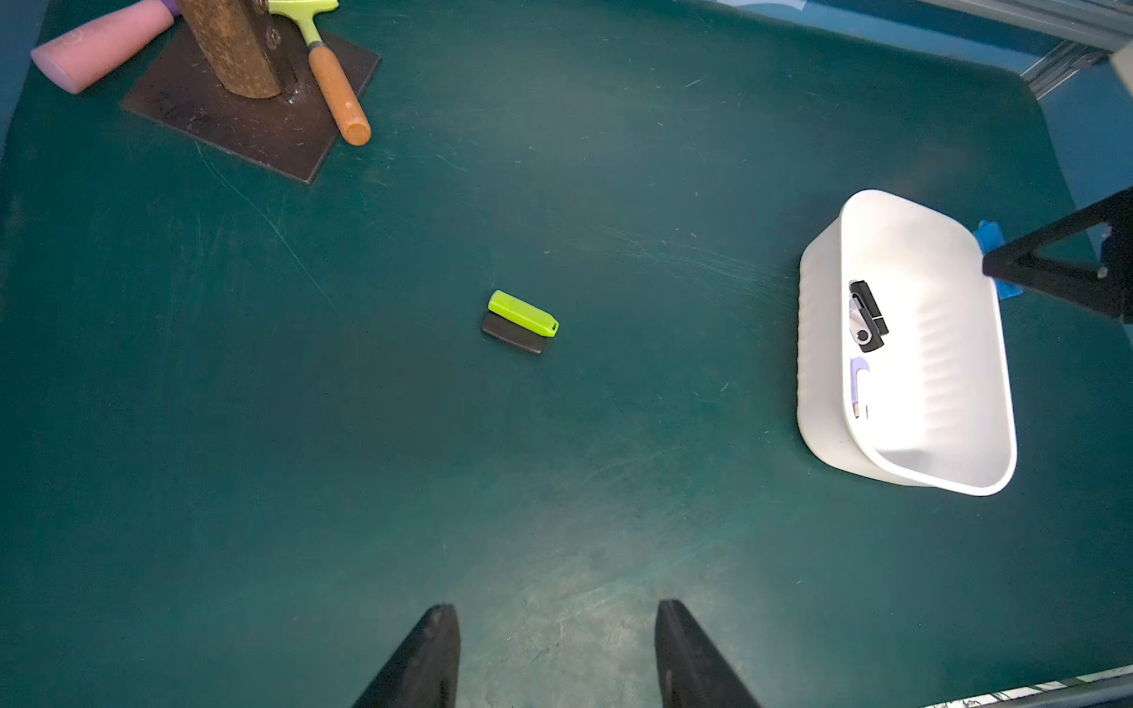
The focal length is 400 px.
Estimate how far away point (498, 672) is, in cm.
26.3
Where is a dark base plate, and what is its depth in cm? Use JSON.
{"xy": [277, 131], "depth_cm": 31.8}
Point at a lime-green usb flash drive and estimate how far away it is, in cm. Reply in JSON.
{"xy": [505, 305], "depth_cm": 30.7}
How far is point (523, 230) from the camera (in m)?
0.343
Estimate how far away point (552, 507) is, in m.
0.294
